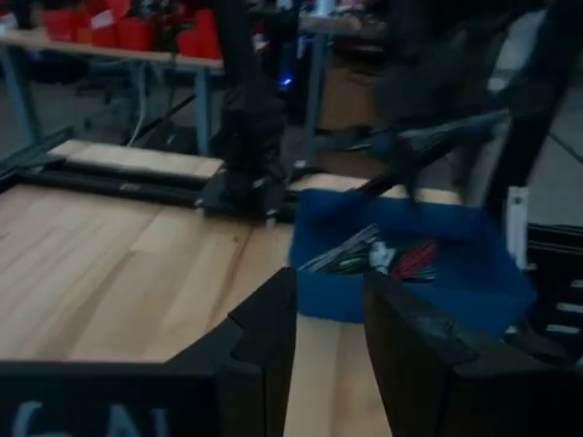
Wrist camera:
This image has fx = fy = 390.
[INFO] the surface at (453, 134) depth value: 32 cm
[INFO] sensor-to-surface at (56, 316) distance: 40 cm
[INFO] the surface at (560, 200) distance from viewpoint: 259 cm
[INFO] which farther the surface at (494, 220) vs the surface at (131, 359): The surface at (494, 220)
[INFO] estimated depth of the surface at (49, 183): 62 cm
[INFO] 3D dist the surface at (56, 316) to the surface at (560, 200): 300 cm
